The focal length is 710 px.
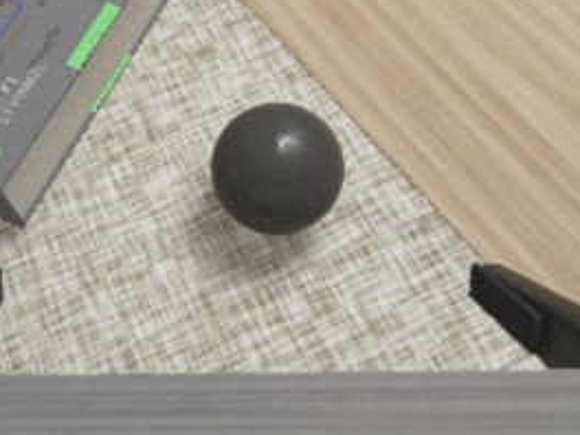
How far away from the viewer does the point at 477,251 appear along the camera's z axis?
23.0 cm

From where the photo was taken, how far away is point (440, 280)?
22.6 centimetres

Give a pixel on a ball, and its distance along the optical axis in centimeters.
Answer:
(277, 168), 19.4 centimeters

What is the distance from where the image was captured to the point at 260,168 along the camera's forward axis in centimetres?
19.4

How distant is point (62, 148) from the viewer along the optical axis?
228mm

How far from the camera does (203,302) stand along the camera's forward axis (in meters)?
0.22

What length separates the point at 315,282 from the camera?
22.3 cm
